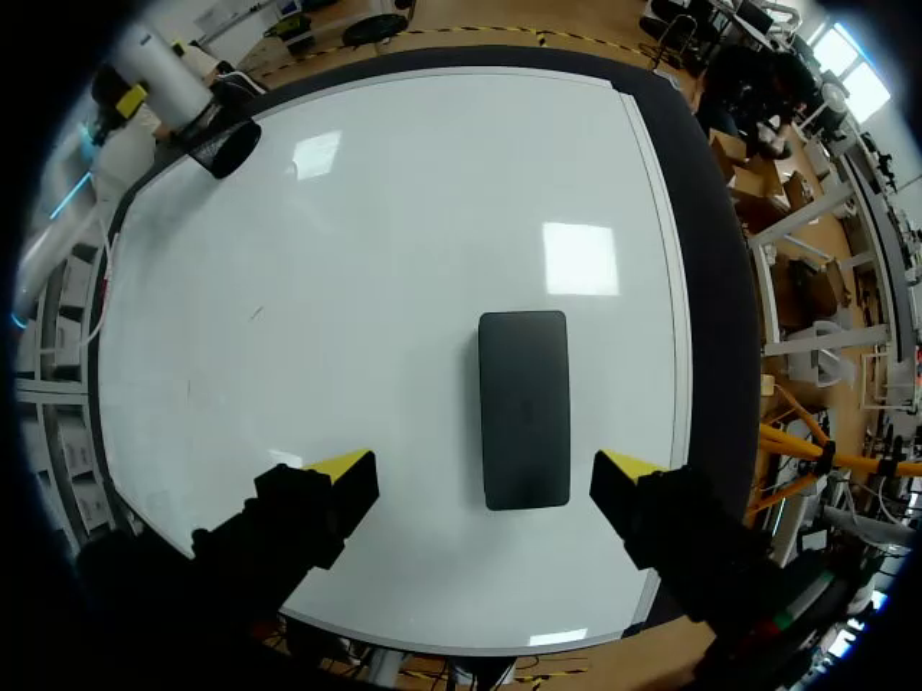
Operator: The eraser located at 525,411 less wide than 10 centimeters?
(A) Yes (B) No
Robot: A
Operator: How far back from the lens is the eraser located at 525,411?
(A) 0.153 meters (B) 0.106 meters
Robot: A
